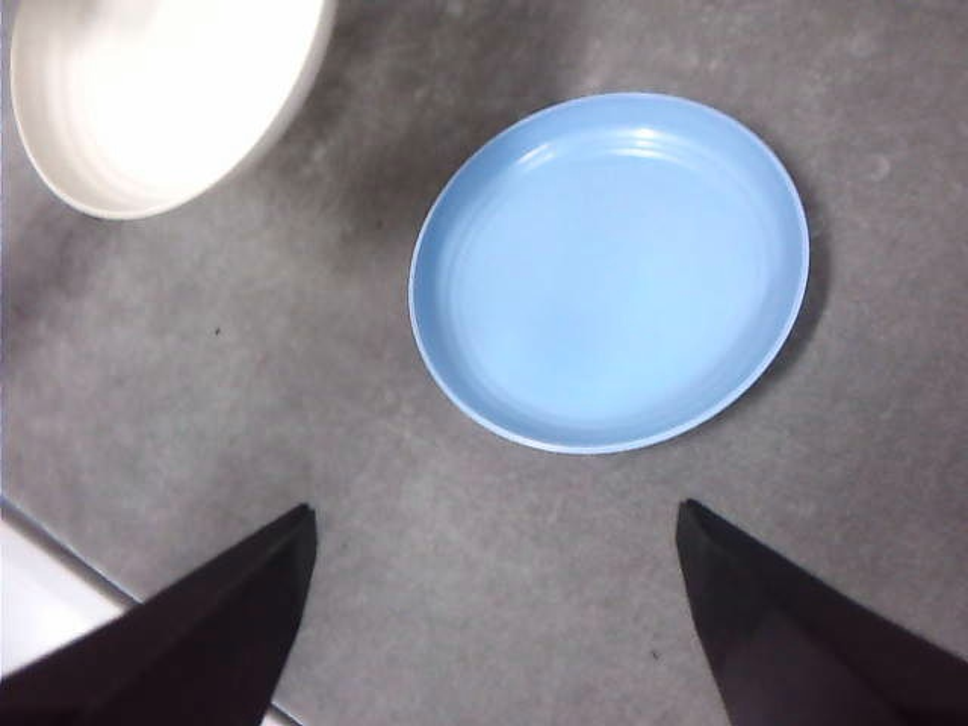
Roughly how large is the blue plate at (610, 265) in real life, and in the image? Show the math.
Actual span ≈ 19.5 cm
Opposite edges: (410, 273), (806, 273)
Apparent span = 806 - 410 = 396 px
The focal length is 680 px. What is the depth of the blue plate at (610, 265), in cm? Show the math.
Depth = focal length · actual span / apparent span = 680 · 19.5 / 396 = 33.5 cm
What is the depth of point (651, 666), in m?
0.29
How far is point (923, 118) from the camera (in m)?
0.34
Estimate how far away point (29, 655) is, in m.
0.38
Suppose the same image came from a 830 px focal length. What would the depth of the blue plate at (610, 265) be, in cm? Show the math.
Depth = focal length · actual span / apparent span = 830 · 19.5 / 396 = 40.9 cm
